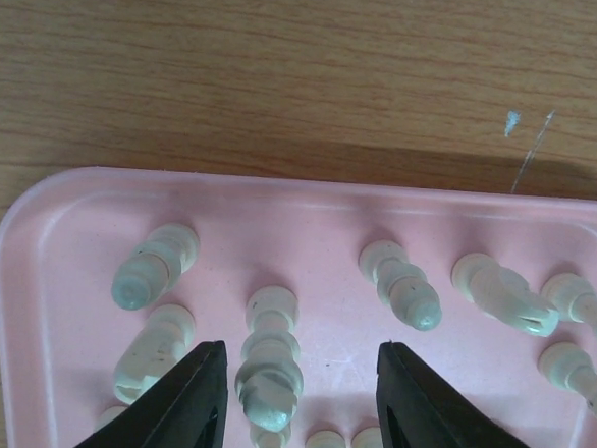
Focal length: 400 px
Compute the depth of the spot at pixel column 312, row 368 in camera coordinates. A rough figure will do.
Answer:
approximately 6 inches
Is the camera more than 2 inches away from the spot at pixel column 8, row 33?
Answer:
yes
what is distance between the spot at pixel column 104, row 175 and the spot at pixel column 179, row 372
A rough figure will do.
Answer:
approximately 3 inches
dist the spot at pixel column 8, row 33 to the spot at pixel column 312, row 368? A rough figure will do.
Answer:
approximately 6 inches
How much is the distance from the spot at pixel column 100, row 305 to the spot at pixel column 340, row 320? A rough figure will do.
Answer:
approximately 3 inches
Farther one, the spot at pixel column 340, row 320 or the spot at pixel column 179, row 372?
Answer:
the spot at pixel column 340, row 320
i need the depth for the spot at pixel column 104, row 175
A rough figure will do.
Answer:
approximately 5 inches
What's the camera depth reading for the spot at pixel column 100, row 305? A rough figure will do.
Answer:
approximately 5 inches
